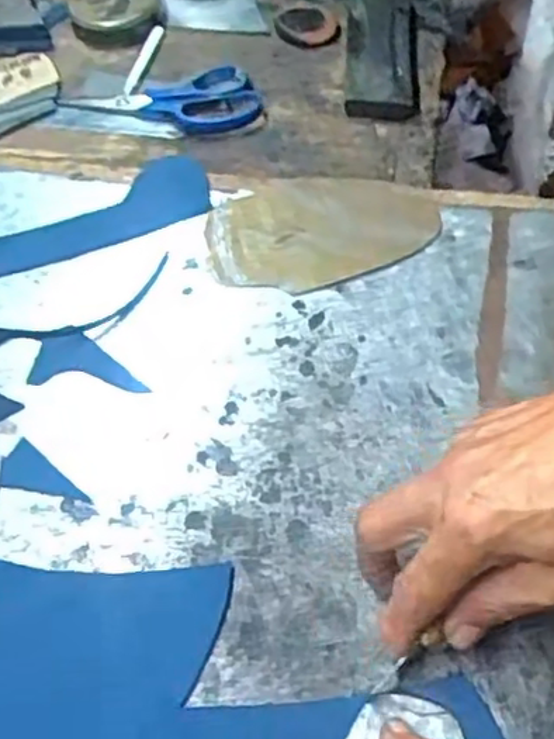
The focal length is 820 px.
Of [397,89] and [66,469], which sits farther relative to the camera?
[397,89]

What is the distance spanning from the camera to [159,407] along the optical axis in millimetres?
458

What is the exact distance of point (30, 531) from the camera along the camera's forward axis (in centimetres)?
41.8

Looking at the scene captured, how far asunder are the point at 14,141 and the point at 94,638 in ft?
1.32

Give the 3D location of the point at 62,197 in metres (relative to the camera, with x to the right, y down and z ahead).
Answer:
(-0.144, -0.116, 0.554)

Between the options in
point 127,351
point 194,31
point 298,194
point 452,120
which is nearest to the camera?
point 127,351

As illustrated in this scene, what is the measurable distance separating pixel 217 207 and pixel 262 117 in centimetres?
13.0

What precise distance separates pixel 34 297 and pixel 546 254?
311mm

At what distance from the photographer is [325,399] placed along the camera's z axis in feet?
1.49

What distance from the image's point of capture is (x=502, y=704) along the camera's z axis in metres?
0.36

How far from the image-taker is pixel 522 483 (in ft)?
1.00

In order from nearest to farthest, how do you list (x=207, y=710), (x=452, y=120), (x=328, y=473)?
1. (x=207, y=710)
2. (x=328, y=473)
3. (x=452, y=120)

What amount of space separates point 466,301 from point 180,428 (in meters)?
0.18

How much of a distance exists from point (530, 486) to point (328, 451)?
14.8 centimetres

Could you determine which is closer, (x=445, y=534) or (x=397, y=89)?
(x=445, y=534)

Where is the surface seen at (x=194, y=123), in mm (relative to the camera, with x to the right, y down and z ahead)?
(-62, -186, 622)

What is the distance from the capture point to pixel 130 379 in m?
0.47

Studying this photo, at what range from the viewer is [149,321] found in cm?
49.5

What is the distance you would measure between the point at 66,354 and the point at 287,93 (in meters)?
0.29

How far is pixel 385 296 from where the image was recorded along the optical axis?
488 millimetres

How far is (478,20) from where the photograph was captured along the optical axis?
41.43 inches

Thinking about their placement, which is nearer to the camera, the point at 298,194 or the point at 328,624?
the point at 328,624

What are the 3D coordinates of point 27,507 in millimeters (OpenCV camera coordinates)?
(-129, 71, 426)
